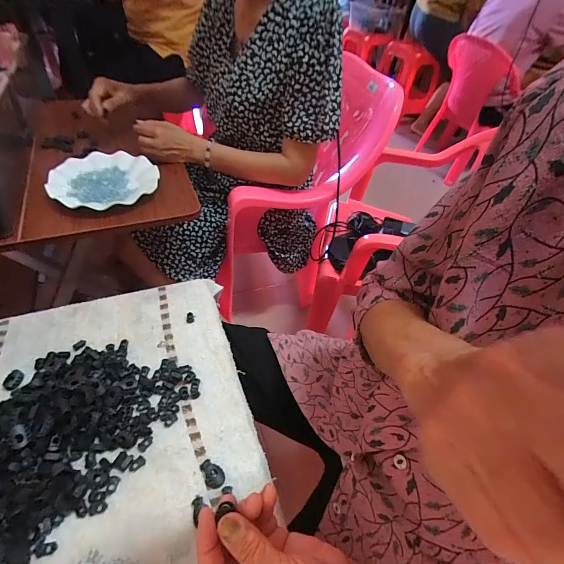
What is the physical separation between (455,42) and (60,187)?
6.120ft

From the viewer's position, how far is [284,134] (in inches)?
25.95

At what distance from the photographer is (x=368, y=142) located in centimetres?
77.8

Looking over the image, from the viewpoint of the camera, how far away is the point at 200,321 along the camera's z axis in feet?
1.51

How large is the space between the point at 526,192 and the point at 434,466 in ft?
0.59

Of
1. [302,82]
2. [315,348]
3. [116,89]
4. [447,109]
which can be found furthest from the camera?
[447,109]

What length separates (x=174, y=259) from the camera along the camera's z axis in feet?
2.59

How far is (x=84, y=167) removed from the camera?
0.62 m

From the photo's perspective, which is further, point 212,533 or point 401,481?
point 401,481

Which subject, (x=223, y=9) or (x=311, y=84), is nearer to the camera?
(x=311, y=84)

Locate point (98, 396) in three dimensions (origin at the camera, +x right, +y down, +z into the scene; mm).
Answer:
(-203, 127, 358)

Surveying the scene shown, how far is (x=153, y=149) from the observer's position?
0.65 metres

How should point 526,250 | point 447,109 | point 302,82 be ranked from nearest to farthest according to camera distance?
point 526,250
point 302,82
point 447,109

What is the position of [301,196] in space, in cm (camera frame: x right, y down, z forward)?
(4.5, -19.3, 73.4)

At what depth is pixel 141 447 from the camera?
1.128 ft

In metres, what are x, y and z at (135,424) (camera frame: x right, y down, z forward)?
(-0.160, 0.156, 0.354)

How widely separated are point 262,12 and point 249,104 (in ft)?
0.50

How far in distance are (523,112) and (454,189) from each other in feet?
0.31

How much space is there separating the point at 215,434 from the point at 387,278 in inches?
10.02

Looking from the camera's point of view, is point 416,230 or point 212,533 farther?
point 416,230

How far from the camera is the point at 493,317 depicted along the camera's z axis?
247 mm

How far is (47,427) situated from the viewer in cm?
31.6

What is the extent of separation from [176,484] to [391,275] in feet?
1.00
